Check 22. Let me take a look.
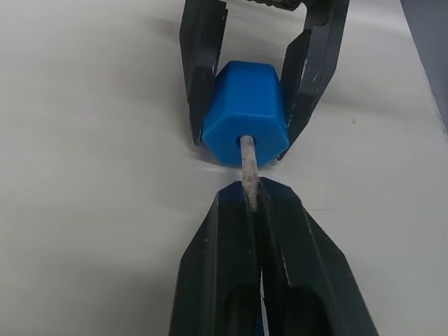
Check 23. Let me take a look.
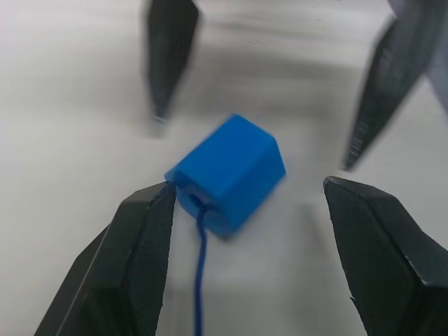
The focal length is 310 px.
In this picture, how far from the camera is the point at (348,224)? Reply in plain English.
8.3 cm, roughly.
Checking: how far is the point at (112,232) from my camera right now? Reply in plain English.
The camera is 6.8 cm from the point at (112,232).
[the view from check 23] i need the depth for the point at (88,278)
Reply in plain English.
Somewhere near 6.0 cm.
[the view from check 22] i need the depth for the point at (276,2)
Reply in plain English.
Looks like 12.6 cm.
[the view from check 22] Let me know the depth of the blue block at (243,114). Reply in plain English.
10.1 cm from the camera.
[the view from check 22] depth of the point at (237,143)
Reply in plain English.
I'd say 10.9 cm.
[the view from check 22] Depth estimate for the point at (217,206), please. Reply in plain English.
It's roughly 7.5 cm from the lens.
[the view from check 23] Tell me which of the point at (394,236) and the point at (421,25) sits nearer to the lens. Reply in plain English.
The point at (394,236).
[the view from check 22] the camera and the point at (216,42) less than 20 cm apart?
Yep.
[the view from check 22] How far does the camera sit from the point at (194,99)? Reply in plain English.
Close to 10.8 cm.
